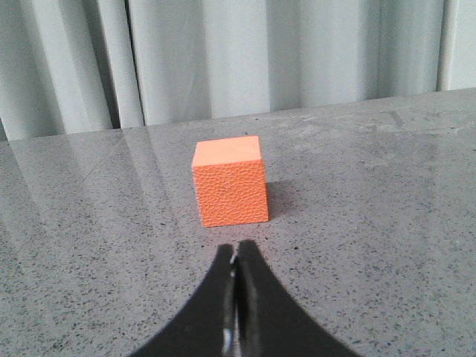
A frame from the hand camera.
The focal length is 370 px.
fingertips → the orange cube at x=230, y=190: 0.193 meters
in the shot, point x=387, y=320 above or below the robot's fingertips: below
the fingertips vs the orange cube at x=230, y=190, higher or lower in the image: lower
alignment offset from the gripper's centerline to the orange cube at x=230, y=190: left: 0.009 meters, then down: 0.053 meters
